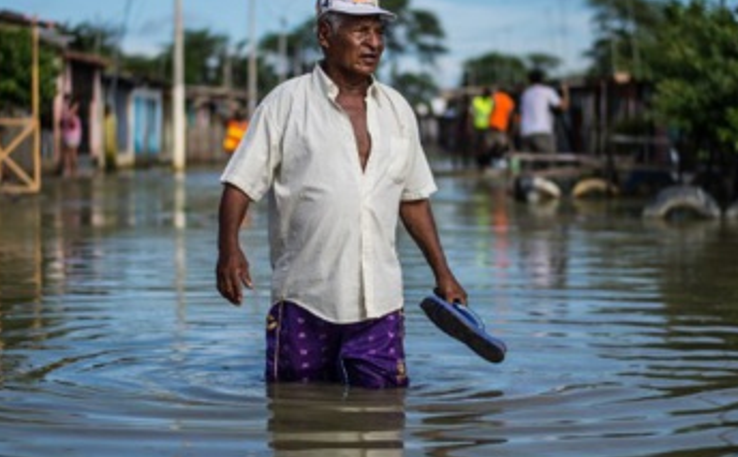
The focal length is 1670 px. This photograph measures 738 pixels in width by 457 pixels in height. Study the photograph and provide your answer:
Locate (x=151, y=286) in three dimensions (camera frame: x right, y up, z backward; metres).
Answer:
(-1.42, -0.38, -10.93)

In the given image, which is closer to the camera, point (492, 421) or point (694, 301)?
point (492, 421)

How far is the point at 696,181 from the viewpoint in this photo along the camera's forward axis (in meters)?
24.6

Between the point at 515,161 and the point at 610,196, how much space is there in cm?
352

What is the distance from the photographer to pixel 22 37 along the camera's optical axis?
27.7 m

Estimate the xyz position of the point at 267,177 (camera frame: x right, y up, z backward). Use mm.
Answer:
(-358, 181, -5865)

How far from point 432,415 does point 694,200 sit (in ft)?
48.7

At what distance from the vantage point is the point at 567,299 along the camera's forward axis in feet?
33.2

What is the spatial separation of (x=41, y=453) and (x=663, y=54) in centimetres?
1818

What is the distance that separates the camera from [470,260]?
13272mm

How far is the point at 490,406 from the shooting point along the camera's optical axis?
5854mm

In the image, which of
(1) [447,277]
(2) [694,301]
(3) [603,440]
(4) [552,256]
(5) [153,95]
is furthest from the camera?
(5) [153,95]

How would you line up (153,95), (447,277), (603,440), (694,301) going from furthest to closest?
(153,95), (694,301), (447,277), (603,440)

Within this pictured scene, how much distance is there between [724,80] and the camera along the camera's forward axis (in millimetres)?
20341

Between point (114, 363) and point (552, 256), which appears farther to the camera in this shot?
point (552, 256)

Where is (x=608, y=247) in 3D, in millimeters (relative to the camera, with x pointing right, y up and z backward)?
(2126, -171, -14858)

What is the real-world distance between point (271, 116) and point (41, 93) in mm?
24775

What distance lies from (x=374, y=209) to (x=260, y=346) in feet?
6.70

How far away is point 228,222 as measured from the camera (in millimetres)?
5824

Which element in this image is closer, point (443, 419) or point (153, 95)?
point (443, 419)

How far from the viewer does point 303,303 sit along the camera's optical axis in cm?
584

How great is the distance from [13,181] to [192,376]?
2461 cm

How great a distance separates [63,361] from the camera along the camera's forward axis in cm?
709
